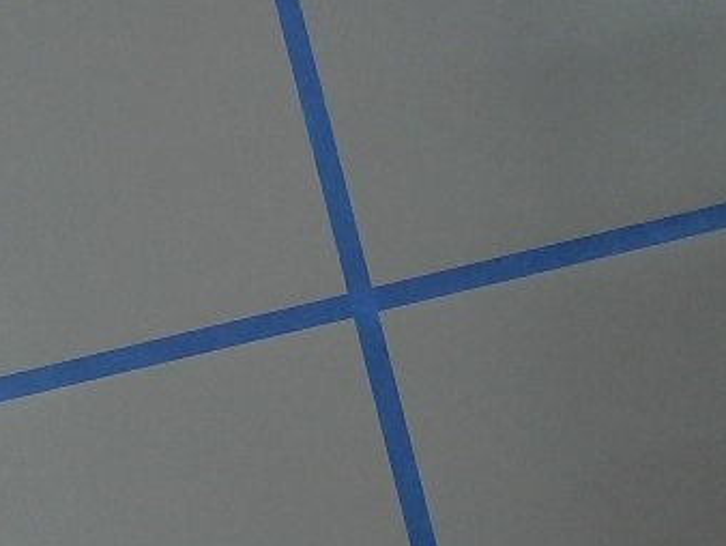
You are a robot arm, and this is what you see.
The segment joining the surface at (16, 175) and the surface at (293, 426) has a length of 155 millimeters.
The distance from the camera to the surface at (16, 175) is 406 millimeters.
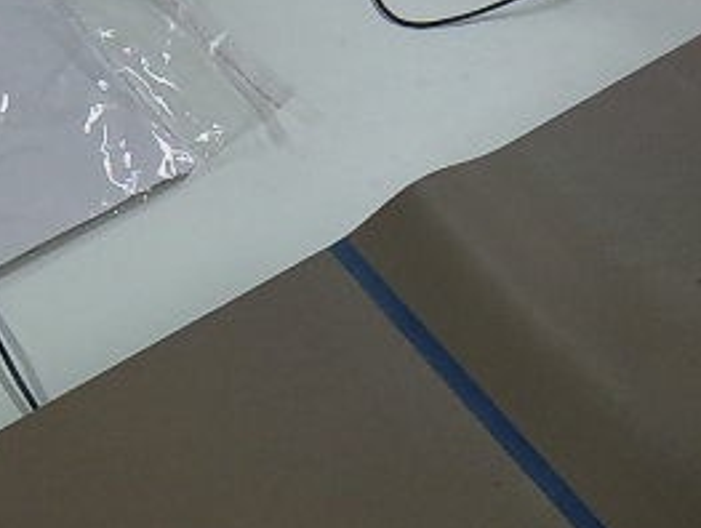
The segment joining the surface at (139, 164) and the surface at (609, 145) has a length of 287 millimeters.
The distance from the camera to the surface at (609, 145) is 615 millimeters.
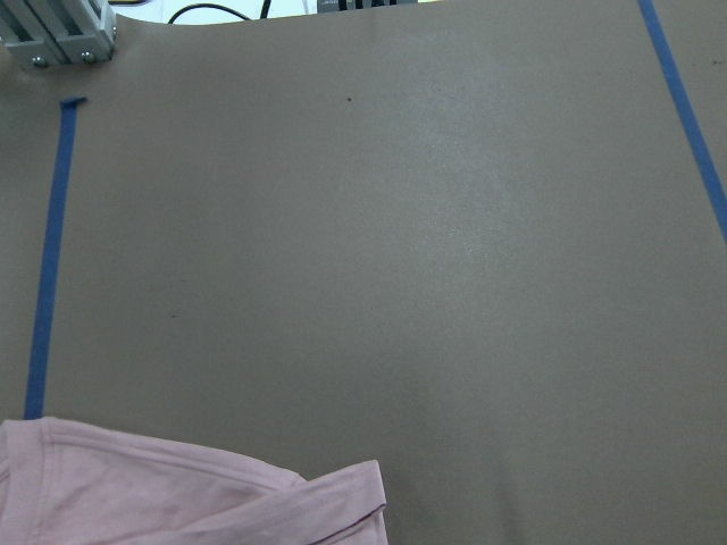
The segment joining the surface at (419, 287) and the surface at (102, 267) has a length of 186 millimeters.
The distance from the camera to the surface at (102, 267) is 310 millimeters.
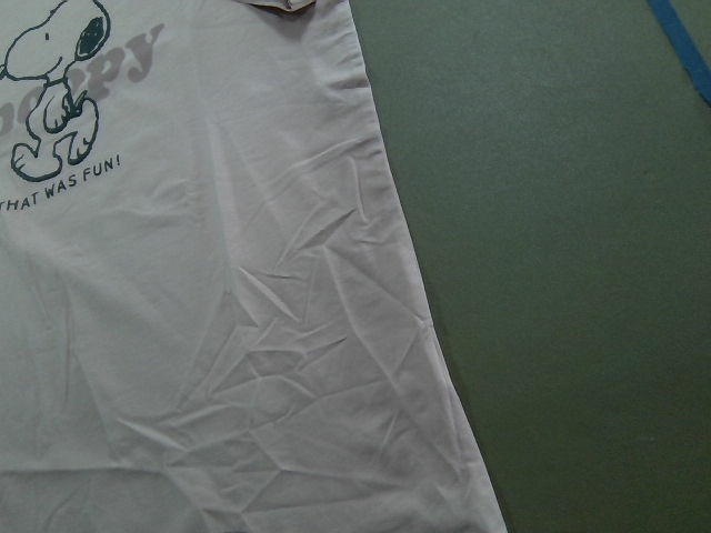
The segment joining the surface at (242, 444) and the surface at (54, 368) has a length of 150 millimeters.
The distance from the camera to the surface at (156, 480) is 296 millimeters.
